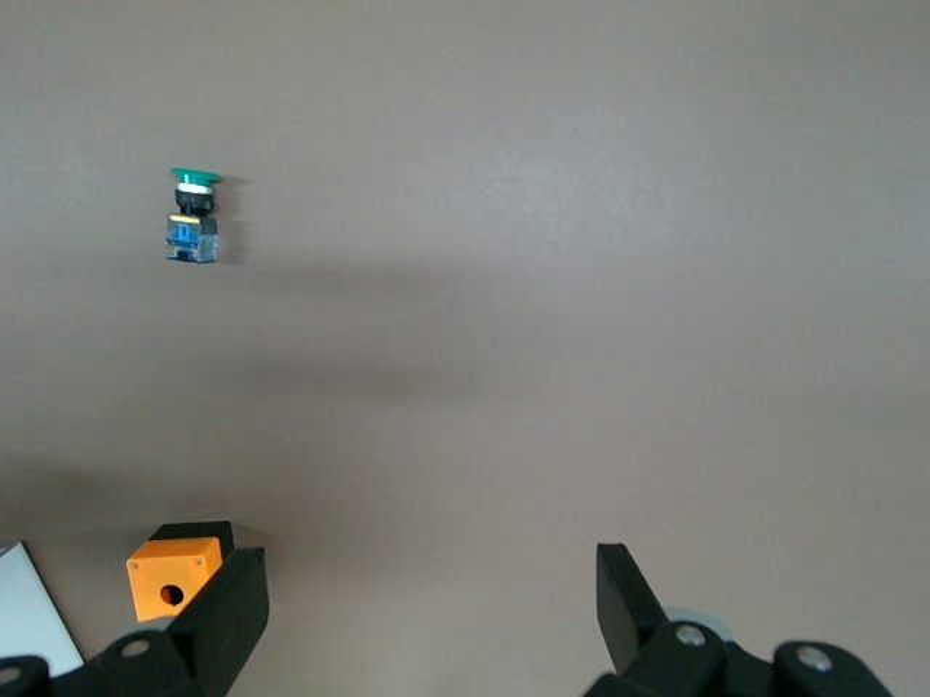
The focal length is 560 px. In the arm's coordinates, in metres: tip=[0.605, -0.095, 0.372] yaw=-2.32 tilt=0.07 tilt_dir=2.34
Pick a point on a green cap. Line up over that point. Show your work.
Green cap: pixel (198, 177)
Spot straight below the gripper: (454, 338)
Gap right in the image ≈ -0.215 m
Gap up in the image ≈ 0.146 m
Image right, in the arm's axes = (cos(yaw), sin(yaw)) = (cos(-2.32), sin(-2.32)) = (-0.681, -0.732)
Image up, in the arm's axes = (-sin(yaw), cos(yaw)) = (0.732, -0.681)
Move = gap right × image right + gap up × image up = -0.215 × (-0.681, -0.732) + 0.146 × (0.732, -0.681) = (0.253, 0.058) m
New position = tip + move = (0.605, -0.095) + (0.253, 0.058) = (0.858, -0.037) m
Distance to move = √(0.253² + 0.058²) = 0.260 m
Lined up before the move (within 0.02 m)? 0.260 ≥ 0.02, so no
